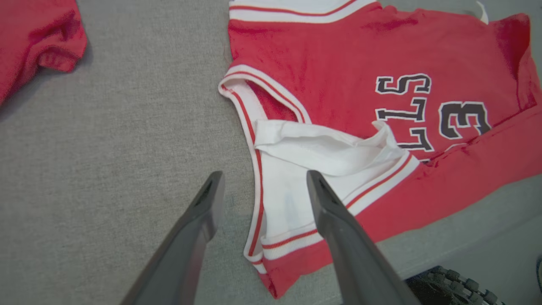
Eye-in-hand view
Query: Q: distance between the point at [472, 198] and the point at [381, 69]?
A. 152 mm
B. 251 mm
C. 92 mm
Result: A
Query: Q: distance between the point at [62, 101] and the point at [123, 129]?
A. 18 mm
B. 94 mm
C. 54 mm
D. 31 mm
Result: C
Query: Q: distance between the point at [285, 93] and the point at [135, 225]?
A. 152 mm
B. 103 mm
Result: A
Query: Need depth of the point at [135, 225] from the camera.
A. 214 mm
B. 306 mm
C. 149 mm
D. 104 mm
Result: C
Query: How much distance separates the camera from the point at [285, 93]?
A. 76 mm
B. 116 mm
C. 177 mm
D. 50 mm
Result: C
Query: Farther one, the point at [381, 69] or the point at [123, 129]?
A. the point at [123, 129]
B. the point at [381, 69]
Result: B
Query: Less than 150 mm from the camera: is that where the point at [472, 198] is?
A. No
B. Yes
Result: A
Query: Find the distance between the point at [62, 101] and the camera.
A. 22 mm
B. 156 mm
C. 81 mm
D. 42 mm
Result: B
